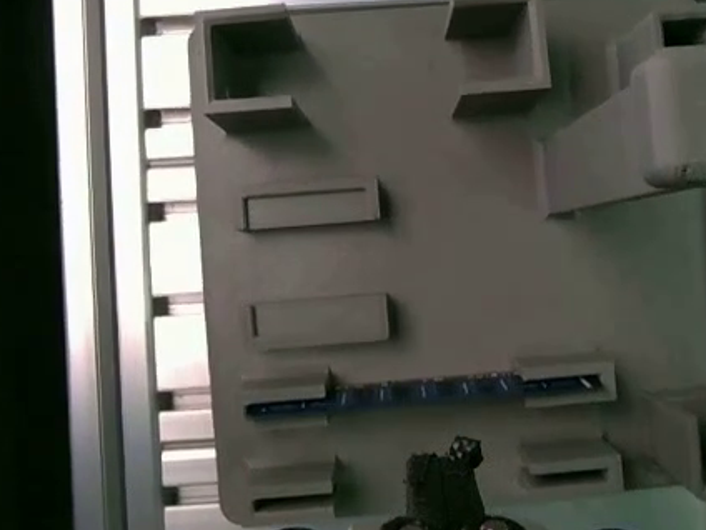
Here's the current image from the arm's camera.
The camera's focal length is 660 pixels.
### Which has the lower depth value, the point @ [452, 250] or the surface at [27, 62]?
the point @ [452, 250]

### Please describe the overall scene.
A grey panel with several raised holders and slots fills most of the view, and a thin blue strip is seated across a pair of the slots. Bright ribbed metal runs along the left side beside a dark area. The black tip of a gripper is visible at the bottom edge.

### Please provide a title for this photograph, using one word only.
Fixture

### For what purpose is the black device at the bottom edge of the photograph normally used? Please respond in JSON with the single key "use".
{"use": "grasping and holding objects"}

### Please give distance of the surface at [323, 24] from the point @ [452, 250]. No need to be exact. Say it as you would aloud.
eleven centimetres

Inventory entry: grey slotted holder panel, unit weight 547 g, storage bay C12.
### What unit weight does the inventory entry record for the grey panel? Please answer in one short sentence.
The recorded unit weight is 547 g.

### depth of the surface at [35, 47]
No need to be exact. Say it as you would aloud.
one hundred nine centimetres

